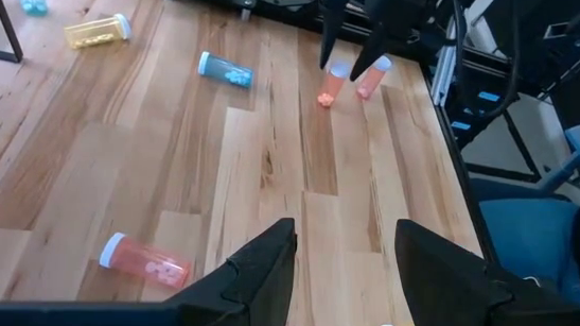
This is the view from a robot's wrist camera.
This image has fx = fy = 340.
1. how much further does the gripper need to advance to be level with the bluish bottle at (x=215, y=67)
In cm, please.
Around 33.3 cm.
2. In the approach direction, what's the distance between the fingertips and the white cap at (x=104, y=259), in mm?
Around 121 mm.
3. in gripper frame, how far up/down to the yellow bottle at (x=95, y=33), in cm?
7.6 cm up.
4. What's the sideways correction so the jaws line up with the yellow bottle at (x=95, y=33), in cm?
26.3 cm left.
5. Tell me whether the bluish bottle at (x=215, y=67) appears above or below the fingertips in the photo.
Above.
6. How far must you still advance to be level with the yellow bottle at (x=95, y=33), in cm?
Around 31.5 cm.
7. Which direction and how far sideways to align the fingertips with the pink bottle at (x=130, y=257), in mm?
159 mm left.
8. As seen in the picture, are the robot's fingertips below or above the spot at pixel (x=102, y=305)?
Above.
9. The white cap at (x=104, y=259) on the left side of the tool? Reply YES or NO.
YES.
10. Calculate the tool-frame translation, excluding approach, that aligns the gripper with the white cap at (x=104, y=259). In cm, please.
17.2 cm left / 9.0 cm down.
